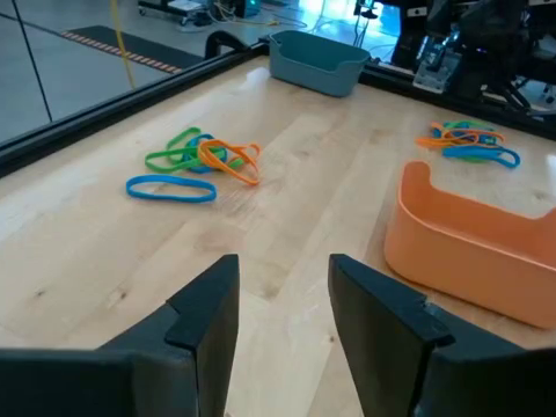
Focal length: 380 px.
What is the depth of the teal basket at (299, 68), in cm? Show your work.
Actual span ≈ 14.4 cm
Edge pixels: (270, 49), (359, 76)
Span in the image = sqrt((359 - 270)^2 + (76 - 49)^2) = 93 px
Distance = focal length * actual span / span in the image = 380 * 14.4 / 93 = 58.8 cm
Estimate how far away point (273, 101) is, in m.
0.54
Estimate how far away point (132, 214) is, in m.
0.31
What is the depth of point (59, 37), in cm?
324.1
